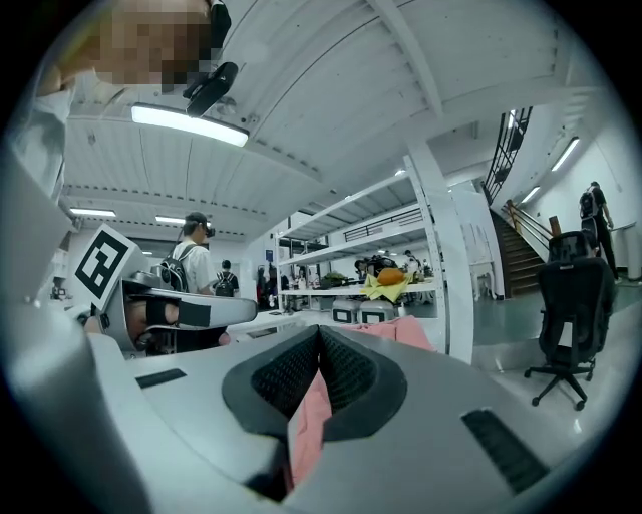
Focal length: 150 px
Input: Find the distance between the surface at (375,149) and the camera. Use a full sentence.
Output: Relative to the camera, the surface at (375,149) sits at a depth of 177cm.
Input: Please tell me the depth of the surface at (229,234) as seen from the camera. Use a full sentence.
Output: The camera's distance to the surface at (229,234) comes out to 411cm.
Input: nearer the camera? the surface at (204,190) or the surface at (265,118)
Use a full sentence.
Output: In the comparison between the surface at (204,190) and the surface at (265,118), the closer to the camera is the surface at (265,118).
